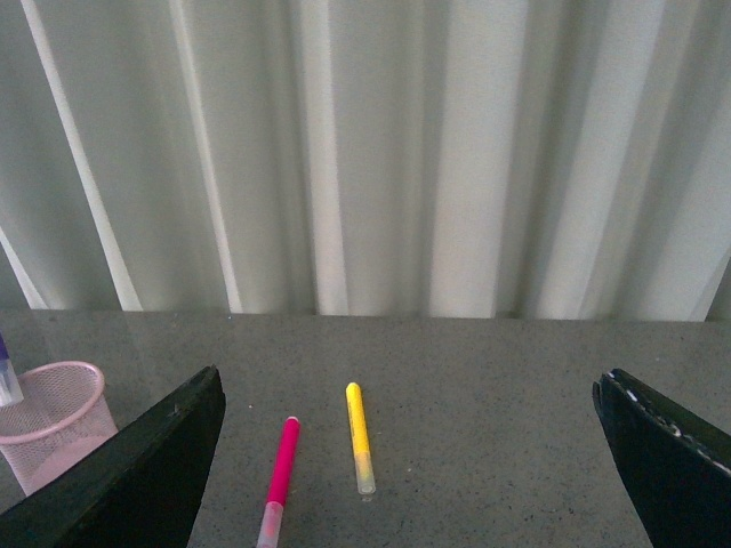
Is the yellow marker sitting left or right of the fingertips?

left

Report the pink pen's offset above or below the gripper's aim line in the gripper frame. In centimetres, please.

down by 28.8 cm

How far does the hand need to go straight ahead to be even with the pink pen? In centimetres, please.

around 22.2 cm

